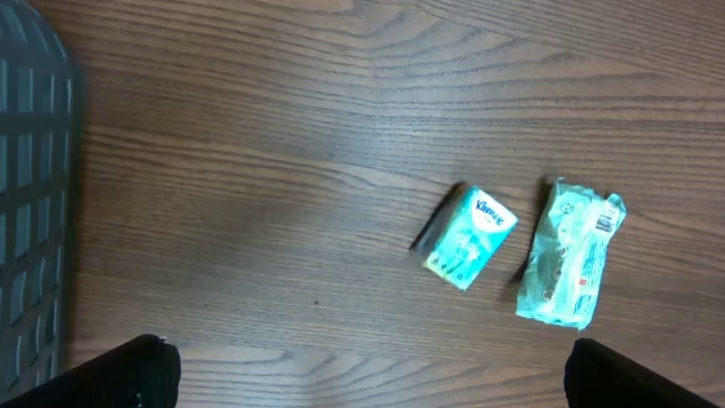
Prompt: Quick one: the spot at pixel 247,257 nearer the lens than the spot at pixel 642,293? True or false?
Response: True

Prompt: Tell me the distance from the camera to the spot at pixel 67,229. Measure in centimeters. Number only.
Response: 29.0

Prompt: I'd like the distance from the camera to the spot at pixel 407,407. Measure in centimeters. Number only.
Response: 37.6

